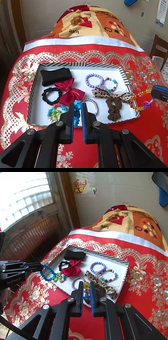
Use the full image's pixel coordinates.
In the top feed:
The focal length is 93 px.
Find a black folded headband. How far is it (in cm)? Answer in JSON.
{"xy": [55, 76], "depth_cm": 30.3}
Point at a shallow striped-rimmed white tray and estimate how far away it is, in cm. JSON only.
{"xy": [122, 74], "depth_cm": 33.6}
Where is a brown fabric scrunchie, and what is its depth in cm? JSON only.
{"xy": [113, 107], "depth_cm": 25.8}
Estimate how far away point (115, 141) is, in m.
0.062
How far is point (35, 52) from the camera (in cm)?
36.6
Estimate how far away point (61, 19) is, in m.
0.514
